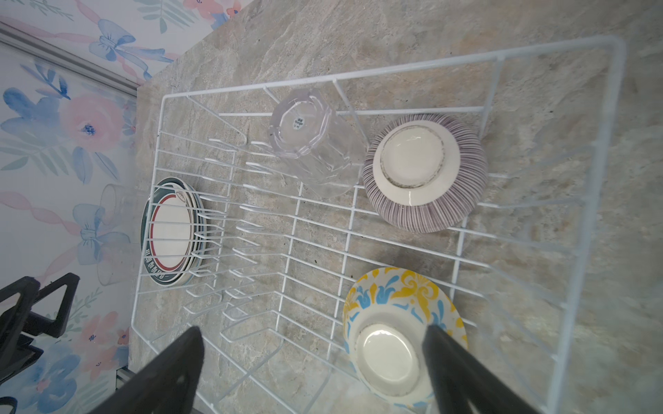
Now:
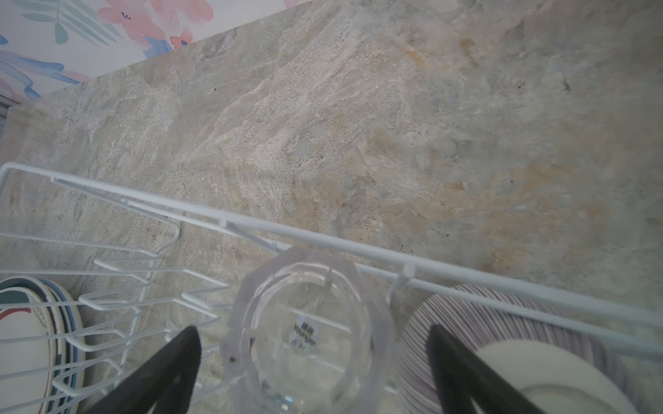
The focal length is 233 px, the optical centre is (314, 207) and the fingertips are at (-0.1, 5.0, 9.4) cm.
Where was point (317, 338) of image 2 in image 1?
[304, 122]
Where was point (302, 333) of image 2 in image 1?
[297, 122]
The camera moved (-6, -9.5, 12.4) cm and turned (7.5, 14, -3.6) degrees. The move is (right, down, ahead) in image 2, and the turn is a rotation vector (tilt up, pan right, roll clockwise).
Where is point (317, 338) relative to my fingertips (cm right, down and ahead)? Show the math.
In image 1: (304, 122)
Lens distortion: small, but non-square pixels can throw off triangulation
Depth by eye ≈ 9.0 cm
Right of the camera ≈ 0.1 cm
Down from the camera ≈ 4.8 cm
From the fingertips = (right, down, depth) - fingertips = (0.1, 4.8, 9.0) - (-0.1, 5.0, 9.4) = (0.2, -0.2, -0.4) cm
Between the fingers? yes
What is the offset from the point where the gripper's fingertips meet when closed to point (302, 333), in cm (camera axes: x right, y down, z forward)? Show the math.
In image 1: (297, 122)
Lens distortion: small, but non-square pixels can throw off triangulation
Depth by eye ≈ 9.2 cm
Right of the camera ≈ -0.4 cm
Down from the camera ≈ 4.7 cm
From the fingertips = (right, down, depth) - fingertips = (-0.4, 4.7, 9.2) - (-0.1, 5.0, 9.4) = (-0.3, -0.3, -0.2) cm
Between the fingers? yes
